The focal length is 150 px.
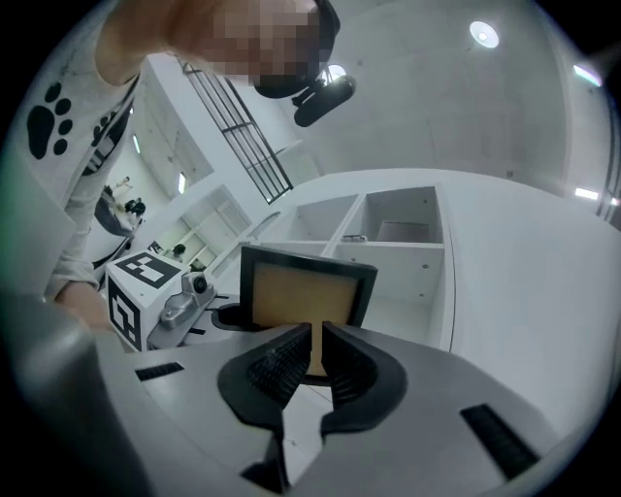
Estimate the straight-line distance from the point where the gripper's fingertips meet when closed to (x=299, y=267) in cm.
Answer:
4.0

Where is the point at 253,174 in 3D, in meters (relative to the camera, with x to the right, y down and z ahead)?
(-1.238, -1.581, 2.736)

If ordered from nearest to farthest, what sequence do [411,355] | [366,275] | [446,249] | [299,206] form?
1. [411,355]
2. [366,275]
3. [446,249]
4. [299,206]

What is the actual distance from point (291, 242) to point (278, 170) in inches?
125.76

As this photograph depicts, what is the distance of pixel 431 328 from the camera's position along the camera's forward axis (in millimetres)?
272

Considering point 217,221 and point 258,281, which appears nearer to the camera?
point 258,281

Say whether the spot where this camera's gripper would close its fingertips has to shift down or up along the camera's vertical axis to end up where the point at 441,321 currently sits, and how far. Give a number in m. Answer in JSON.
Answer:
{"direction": "down", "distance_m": 0.054}

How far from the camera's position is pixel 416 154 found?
226.5 cm

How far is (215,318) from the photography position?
119 mm

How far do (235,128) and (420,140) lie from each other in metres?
3.589

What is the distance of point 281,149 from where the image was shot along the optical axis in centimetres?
305.1

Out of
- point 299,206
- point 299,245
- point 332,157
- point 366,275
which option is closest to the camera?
point 366,275

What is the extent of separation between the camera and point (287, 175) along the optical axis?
3307 mm

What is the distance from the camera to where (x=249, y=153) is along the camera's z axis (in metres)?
2.575

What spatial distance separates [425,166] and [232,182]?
368.6 cm

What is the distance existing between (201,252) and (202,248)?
129mm

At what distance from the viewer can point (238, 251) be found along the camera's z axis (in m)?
0.735

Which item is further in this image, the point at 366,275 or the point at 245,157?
the point at 245,157

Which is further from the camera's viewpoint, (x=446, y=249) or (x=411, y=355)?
(x=446, y=249)

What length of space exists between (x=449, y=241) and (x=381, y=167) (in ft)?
11.129

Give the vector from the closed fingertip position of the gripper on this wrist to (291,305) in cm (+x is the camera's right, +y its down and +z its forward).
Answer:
(-1.2, -0.5, 1.6)

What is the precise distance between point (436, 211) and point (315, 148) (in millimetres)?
3706

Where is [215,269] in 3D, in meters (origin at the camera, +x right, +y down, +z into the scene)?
(-0.522, 0.103, 0.701)

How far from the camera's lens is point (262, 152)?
8.843 ft

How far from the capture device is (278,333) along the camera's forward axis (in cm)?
8.8

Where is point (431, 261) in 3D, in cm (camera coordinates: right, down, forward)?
(25.9, 2.5, 27.2)

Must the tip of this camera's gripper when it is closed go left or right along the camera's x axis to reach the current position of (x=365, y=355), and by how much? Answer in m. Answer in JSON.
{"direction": "right", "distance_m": 0.032}
